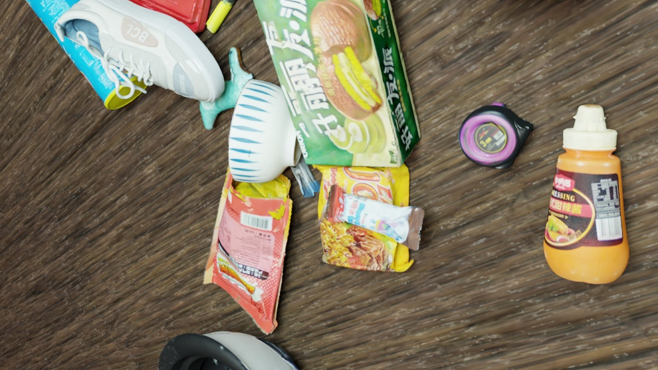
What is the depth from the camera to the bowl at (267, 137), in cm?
68.2
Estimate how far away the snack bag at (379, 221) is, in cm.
62.6
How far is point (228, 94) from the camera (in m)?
0.741
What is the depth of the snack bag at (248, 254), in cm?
77.4
